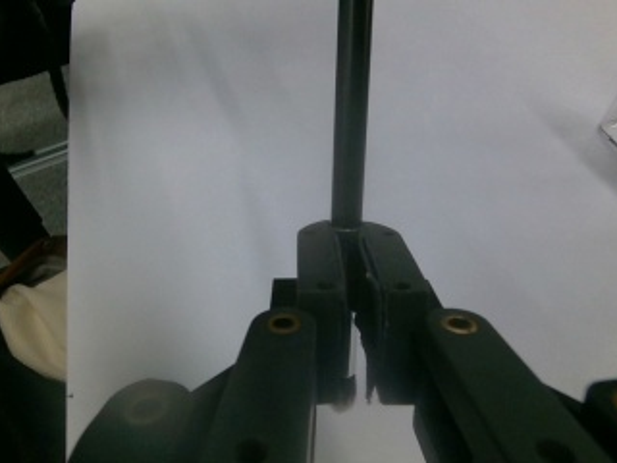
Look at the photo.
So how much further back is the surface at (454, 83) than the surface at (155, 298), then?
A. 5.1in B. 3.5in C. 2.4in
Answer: C. 2.4in
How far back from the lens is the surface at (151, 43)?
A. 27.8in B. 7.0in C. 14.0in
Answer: C. 14.0in
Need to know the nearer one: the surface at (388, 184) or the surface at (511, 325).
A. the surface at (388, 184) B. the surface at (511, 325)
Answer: B. the surface at (511, 325)
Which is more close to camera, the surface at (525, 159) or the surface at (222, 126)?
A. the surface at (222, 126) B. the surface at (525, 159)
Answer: B. the surface at (525, 159)
